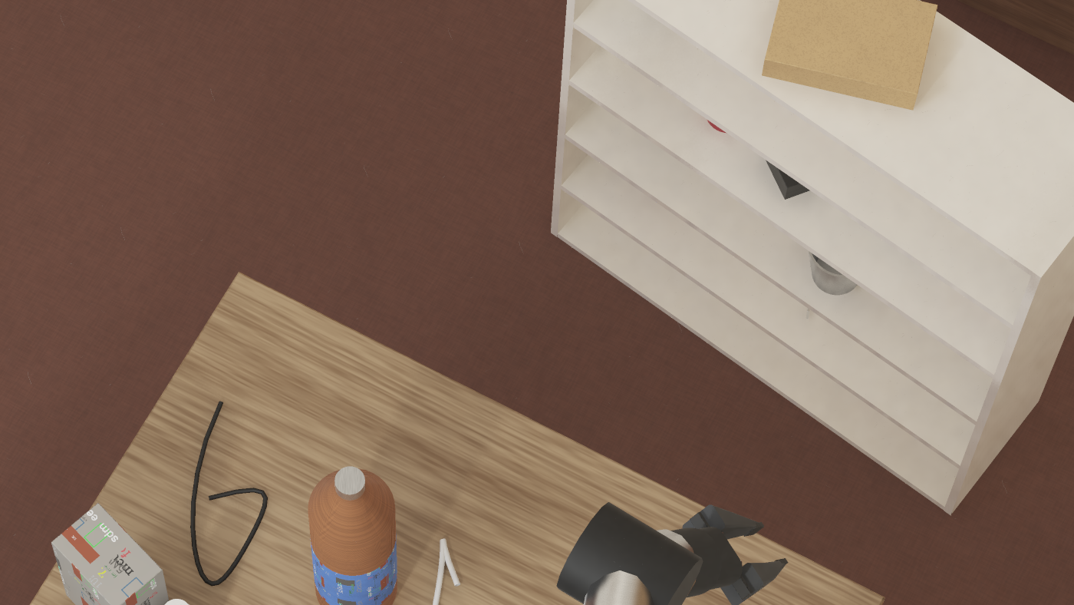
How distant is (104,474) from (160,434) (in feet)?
2.350

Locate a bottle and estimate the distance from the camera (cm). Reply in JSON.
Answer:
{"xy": [353, 539], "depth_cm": 350.5}

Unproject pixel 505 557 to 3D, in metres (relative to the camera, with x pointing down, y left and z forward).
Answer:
(0.274, 0.033, 3.761)

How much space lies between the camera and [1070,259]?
396.0cm

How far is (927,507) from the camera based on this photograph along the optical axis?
451.7 centimetres

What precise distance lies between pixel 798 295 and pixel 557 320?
0.428 m

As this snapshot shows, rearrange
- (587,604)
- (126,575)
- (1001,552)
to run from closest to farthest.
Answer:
(587,604) < (126,575) < (1001,552)

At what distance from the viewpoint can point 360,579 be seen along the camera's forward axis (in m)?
3.596

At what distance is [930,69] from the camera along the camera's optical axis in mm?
3941

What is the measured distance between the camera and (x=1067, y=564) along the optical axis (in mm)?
4490

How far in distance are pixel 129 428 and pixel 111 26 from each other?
1.941 ft

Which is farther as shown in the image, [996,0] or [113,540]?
[996,0]

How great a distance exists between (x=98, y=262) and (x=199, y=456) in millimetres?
887

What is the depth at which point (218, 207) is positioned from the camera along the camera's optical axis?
466.4 centimetres

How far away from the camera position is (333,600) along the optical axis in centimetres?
367.0

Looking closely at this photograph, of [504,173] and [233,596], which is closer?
[233,596]

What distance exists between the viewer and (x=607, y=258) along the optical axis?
4.636 meters

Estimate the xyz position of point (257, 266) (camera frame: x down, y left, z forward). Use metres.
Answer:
(-0.047, 0.369, 4.630)
